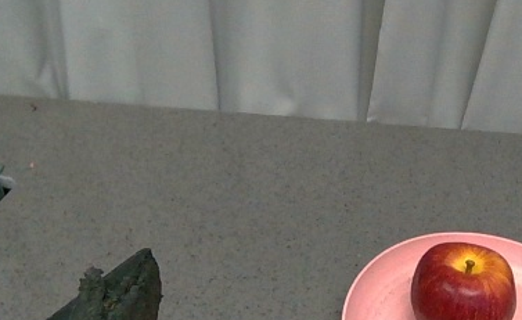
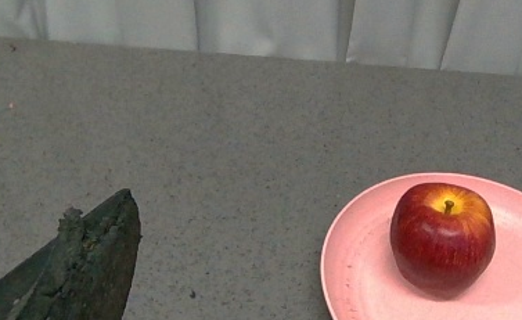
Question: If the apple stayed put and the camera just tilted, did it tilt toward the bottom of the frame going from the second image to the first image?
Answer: no

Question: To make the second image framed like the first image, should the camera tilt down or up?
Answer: up

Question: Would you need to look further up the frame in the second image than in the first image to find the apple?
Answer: yes

